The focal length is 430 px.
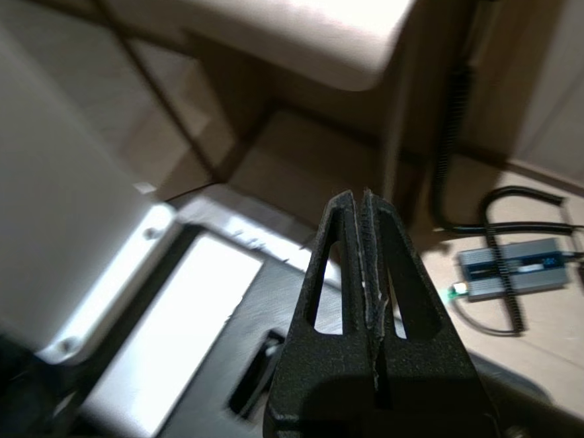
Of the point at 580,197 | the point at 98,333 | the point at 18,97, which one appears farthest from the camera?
the point at 580,197

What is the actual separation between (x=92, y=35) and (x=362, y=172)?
3.427ft

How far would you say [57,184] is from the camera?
25.9cm

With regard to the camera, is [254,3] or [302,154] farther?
[302,154]

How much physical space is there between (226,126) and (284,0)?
872 millimetres

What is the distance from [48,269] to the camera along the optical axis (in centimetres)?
28.0

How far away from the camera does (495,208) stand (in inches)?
38.10

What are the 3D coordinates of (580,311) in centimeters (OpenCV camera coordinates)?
(61.3, 19.6, 86.0)

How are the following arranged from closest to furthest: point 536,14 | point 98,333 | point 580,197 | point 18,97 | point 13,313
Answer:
point 18,97 < point 13,313 < point 98,333 < point 536,14 < point 580,197

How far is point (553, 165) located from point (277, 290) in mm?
874

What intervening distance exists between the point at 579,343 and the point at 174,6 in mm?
950

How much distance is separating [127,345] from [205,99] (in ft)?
3.34

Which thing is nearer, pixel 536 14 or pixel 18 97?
pixel 18 97

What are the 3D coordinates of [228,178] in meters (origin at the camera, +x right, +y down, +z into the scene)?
(-0.163, -0.107, 1.129)

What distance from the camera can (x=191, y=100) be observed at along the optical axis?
121.7 centimetres

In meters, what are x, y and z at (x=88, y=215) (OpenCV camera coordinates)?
(-0.133, -0.002, 0.289)

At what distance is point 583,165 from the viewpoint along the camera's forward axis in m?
0.87

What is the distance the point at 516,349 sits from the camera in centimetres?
85.9

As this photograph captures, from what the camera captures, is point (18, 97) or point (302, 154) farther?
point (302, 154)

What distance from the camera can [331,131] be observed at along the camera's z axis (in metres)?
1.13

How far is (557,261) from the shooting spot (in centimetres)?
86.3

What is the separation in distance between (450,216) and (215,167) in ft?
1.98

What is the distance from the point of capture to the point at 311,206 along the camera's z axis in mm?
1068
